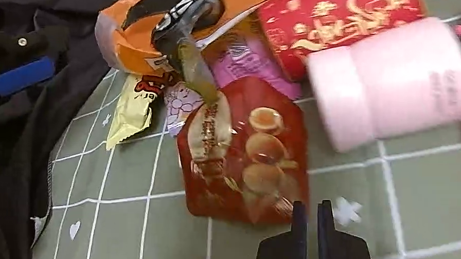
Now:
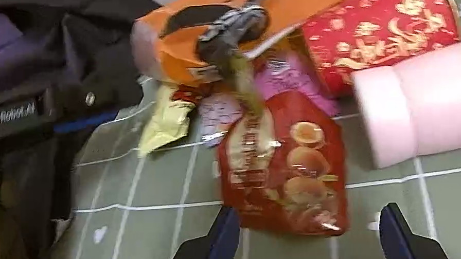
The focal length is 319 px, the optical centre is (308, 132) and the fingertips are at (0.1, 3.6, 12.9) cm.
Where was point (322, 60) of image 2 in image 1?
[279, 43]
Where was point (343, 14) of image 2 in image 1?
out of view
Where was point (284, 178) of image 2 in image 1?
[242, 166]
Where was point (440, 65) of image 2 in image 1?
[399, 43]
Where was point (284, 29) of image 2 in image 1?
[240, 13]
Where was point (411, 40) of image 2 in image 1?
[371, 18]
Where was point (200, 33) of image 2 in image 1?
[156, 23]
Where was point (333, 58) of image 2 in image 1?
[290, 40]
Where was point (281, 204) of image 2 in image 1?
[240, 193]
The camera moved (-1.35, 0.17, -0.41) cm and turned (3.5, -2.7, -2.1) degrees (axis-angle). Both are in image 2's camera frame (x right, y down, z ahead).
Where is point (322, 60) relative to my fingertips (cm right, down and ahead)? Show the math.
In image 1: (279, 43)
Lens distortion: small
Without the rotation = (279, 43) rotated by (-3.5, 2.7, 2.1) degrees = (297, 63)
Disparity in x = 297 - 322 = -25 px
Pixels from centre = 297 - 308 = -11 px
Depth = (focal length * move right - pixels from centre * move ahead) / disparity = (319 * (-1.35) - (-11) * (-0.41)) / (-25) = (-430.65 - 4.51) / (-25) = -435.16 / (-25) = 17.4 cm
Right of the camera = (x - centre x) * depth / focal length = (322 - 308) * 17.4 / 319 = 0.8 cm
Down from the camera = (y - centre y) * depth / focal length = (60 - 132) * 17.4 / 319 = -3.9 cm
Offset = (right, down, depth) - fingertips = (0.8, -3.9, 17.4) - (0.1, 3.6, 12.9) = (0.7, -7.5, 4.5) cm
Is that point where the fingertips would close? no
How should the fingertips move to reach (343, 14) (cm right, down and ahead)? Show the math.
In image 1: out of view, so can't triangulate
Depth ≈ 16.9 cm
Right of the camera ≈ 2.0 cm
Down from the camera ≈ -6.7 cm
Offset = (right, down, depth) - fingertips = (2.0, -6.7, 16.9) - (0.1, 3.6, 12.9) = (1.9, -10.3, 4.0) cm
Is that point where the fingertips would close? no
